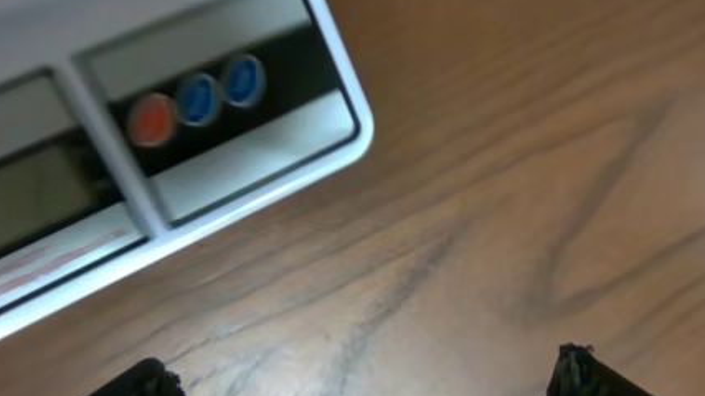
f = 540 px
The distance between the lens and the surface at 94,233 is 15.6 cm.
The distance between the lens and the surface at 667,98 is 22.6 cm.
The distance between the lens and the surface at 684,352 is 23.4 cm.
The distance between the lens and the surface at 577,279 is 21.8 cm.
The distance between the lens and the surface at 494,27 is 20.3 cm.
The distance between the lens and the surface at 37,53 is 14.5 cm.
